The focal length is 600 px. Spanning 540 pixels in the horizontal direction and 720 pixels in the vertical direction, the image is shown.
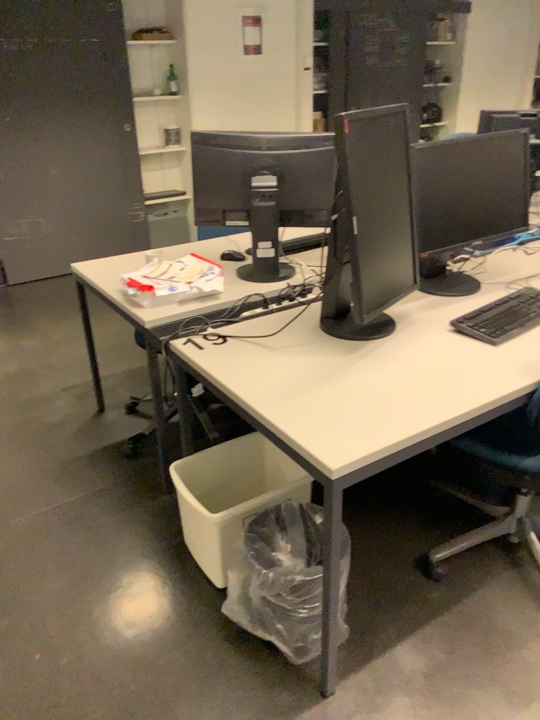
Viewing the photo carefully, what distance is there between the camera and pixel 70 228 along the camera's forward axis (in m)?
4.70

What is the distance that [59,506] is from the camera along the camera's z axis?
225 cm

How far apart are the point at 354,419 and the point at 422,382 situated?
0.27 metres

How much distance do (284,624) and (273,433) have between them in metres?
0.58

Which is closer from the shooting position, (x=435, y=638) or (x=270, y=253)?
(x=435, y=638)

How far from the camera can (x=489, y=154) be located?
209 centimetres

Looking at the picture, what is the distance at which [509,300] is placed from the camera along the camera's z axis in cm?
206

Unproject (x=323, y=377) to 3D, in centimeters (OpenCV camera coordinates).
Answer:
(15, 7, 161)

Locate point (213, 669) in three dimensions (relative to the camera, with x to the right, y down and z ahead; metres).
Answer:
(-0.15, 0.86, 1.62)

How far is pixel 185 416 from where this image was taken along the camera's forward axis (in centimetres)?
227

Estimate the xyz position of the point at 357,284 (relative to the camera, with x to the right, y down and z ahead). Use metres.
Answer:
(0.25, -0.19, 1.66)

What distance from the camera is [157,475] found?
2391mm

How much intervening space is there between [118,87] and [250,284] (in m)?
3.09

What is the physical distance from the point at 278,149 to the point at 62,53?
2.84 meters

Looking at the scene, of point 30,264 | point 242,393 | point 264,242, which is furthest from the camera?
point 30,264

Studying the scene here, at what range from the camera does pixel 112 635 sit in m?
1.73

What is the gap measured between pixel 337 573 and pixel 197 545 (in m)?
0.48

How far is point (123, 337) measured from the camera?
3641 millimetres

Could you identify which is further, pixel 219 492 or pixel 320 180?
pixel 320 180

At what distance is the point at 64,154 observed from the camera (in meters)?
4.47

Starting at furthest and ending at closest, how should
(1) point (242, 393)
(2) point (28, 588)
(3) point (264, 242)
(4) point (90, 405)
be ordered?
1. (4) point (90, 405)
2. (3) point (264, 242)
3. (2) point (28, 588)
4. (1) point (242, 393)

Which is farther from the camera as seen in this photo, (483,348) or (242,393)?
(483,348)

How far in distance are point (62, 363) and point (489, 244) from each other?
7.64ft
